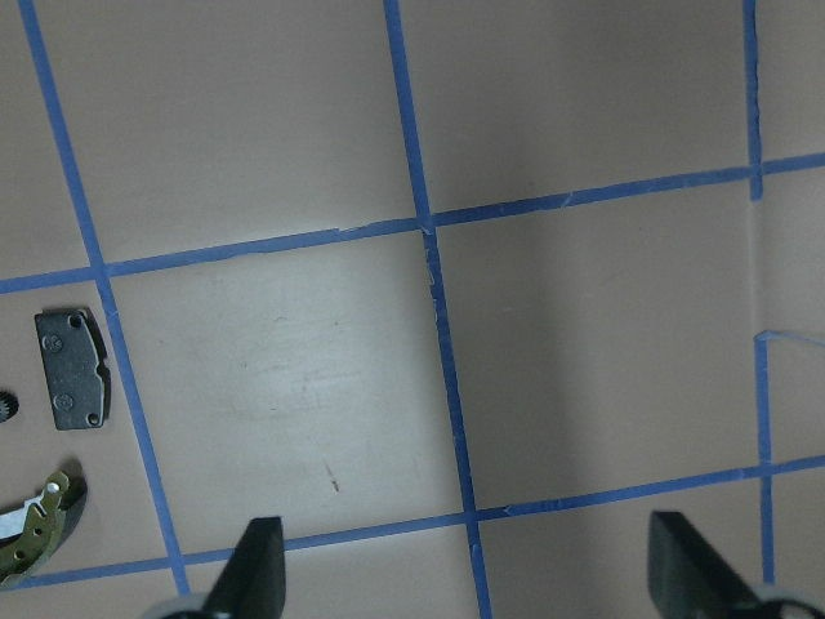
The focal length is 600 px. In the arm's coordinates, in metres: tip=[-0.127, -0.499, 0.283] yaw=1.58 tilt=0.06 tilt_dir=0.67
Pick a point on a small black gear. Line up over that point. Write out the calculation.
Small black gear: pixel (9, 405)
Where the gripper would land: (419, 324)
Gap right in the picture ~ -0.310 m
Gap up in the picture ~ -0.053 m
Picture right, in the arm's axes = (cos(yaw), sin(yaw)) = (cos(1.58), sin(1.58)) = (-0.009, 1.000)
Picture up, in the arm's axes = (-sin(yaw), cos(yaw)) = (-1.000, -0.009)
Move = gap right * picture right + gap up * picture up = -0.310 * (-0.009, 1.000) + (-0.053) * (-1.000, -0.009) = (0.056, -0.310) m
New position = tip + move = (-0.127, -0.499) + (0.056, -0.310) = (-0.071, -0.809) m
Distance to move = sqrt(0.056**2 + (-0.310)**2) = 0.315 m
Lined up before moving (within 0.02 m)? 0.315 >= 0.02, so no
